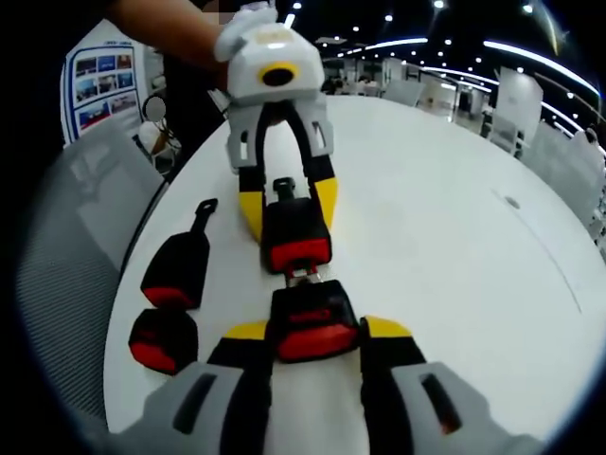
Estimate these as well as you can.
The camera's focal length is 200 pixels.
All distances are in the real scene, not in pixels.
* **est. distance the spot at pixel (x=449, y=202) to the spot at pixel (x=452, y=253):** 0.101 m.
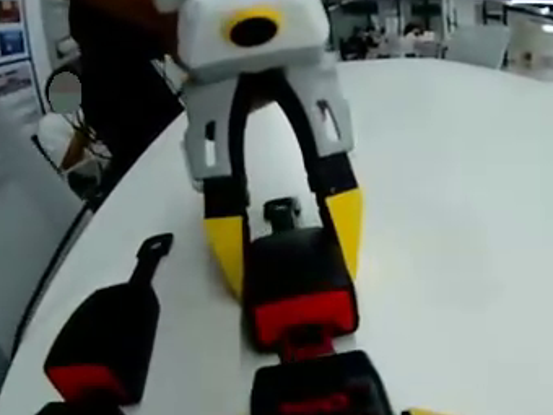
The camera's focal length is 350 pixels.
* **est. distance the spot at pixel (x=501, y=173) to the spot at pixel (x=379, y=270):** 0.199 m.
